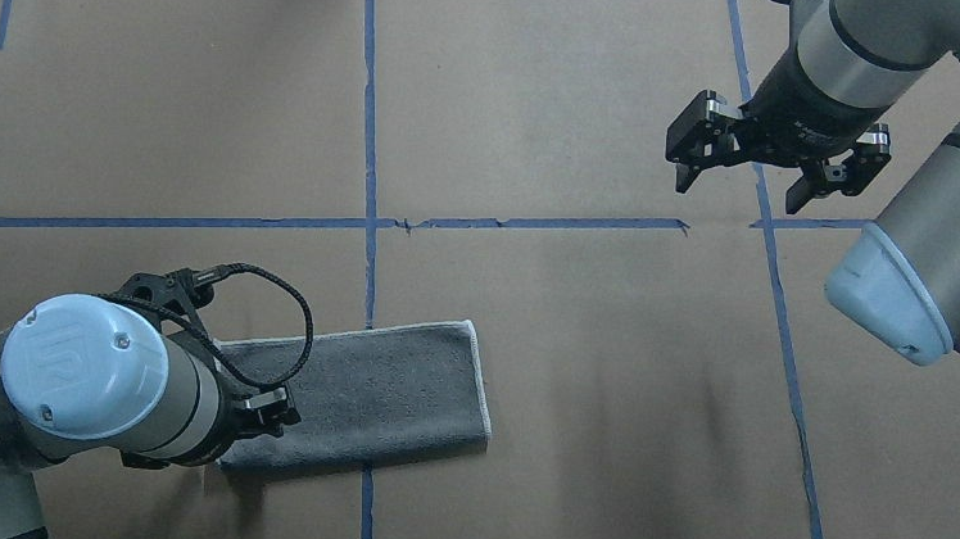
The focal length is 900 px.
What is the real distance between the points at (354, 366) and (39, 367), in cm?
39.0
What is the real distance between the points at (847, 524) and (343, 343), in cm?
47.9
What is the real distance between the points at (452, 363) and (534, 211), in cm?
18.5
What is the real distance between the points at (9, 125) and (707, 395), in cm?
75.1
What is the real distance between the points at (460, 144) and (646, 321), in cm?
26.3
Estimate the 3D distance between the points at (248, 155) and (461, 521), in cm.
42.9
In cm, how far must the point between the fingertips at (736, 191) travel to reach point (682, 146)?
9.5
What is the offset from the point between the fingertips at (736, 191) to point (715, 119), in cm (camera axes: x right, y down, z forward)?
-5.2, -3.6, -9.6
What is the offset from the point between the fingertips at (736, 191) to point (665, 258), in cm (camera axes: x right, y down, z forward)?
-1.1, 4.2, 15.3
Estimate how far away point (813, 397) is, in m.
0.834
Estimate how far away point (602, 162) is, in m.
0.928
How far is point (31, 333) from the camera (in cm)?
47.8
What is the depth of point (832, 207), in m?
0.909
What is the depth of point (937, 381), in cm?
84.7
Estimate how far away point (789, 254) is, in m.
0.889
